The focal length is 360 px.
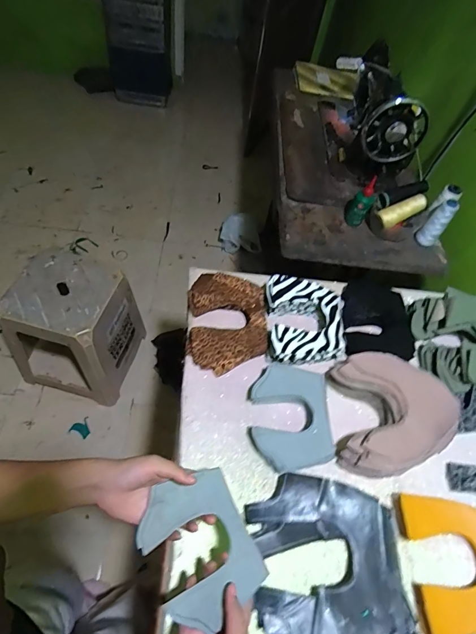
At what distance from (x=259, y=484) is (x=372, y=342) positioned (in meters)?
0.330

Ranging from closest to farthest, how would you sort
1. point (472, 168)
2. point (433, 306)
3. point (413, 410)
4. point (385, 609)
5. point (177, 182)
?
point (385, 609) < point (413, 410) < point (433, 306) < point (472, 168) < point (177, 182)

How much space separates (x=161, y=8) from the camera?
5.559ft

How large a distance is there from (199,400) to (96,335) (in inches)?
22.92

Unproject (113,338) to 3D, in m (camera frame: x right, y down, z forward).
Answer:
(-0.379, 0.064, 1.107)

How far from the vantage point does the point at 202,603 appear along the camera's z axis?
1.273 ft

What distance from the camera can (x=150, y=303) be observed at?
147.1 centimetres

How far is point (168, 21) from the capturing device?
1811 mm

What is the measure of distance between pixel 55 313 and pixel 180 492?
0.749 meters

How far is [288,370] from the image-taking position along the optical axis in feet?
1.948

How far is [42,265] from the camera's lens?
3.512ft

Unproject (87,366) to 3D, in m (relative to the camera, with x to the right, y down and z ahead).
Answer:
(-0.444, 0.146, 1.080)

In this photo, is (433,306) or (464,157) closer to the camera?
(433,306)

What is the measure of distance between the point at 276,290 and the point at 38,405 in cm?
99.2

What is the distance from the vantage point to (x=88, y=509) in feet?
3.484

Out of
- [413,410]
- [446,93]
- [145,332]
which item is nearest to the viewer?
[413,410]

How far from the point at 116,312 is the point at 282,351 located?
2.197ft

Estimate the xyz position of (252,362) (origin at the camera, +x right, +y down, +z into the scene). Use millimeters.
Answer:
(26, 78, 626)

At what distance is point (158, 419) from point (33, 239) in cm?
94.4

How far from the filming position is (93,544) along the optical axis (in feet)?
3.355

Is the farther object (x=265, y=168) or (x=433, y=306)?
(x=265, y=168)

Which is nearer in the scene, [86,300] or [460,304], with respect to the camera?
[460,304]

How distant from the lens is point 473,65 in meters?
0.847
